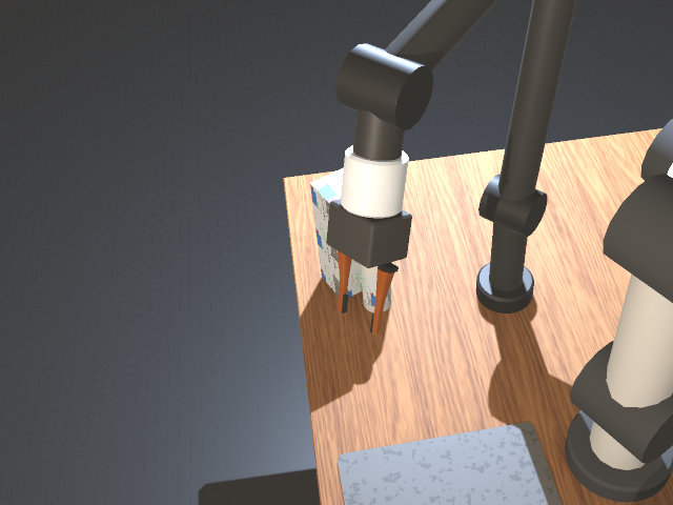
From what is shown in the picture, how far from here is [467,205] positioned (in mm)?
1556

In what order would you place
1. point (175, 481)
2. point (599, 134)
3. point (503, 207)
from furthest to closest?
point (599, 134) > point (175, 481) > point (503, 207)

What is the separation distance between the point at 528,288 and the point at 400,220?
19.62 inches

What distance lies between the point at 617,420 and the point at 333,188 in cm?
51.0

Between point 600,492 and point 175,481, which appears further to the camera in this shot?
point 175,481

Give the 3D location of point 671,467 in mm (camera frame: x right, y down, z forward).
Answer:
(434, 279, 1147)

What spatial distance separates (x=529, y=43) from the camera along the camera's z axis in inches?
43.58

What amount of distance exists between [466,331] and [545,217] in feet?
0.951

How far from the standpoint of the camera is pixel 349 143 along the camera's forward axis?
2.711 m

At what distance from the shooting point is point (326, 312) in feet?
4.624

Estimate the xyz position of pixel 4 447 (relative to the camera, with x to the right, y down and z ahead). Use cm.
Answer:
(-76.5, 45.0, 204.2)

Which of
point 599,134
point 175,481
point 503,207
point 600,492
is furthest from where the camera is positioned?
point 599,134

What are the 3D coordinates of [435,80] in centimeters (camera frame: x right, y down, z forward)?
(32.6, -56.4, 290.3)

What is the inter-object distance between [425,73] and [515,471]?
58.7 cm

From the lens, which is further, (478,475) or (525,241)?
(525,241)

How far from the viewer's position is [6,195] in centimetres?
265.7

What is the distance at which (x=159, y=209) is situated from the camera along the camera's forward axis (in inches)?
100.97

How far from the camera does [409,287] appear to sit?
1434 mm

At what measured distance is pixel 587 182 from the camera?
1.575 m

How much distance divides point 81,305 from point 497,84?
147.5cm

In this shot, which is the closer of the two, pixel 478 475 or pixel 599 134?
pixel 478 475

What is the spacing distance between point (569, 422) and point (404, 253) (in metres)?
0.446

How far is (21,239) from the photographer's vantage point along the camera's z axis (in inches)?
99.20
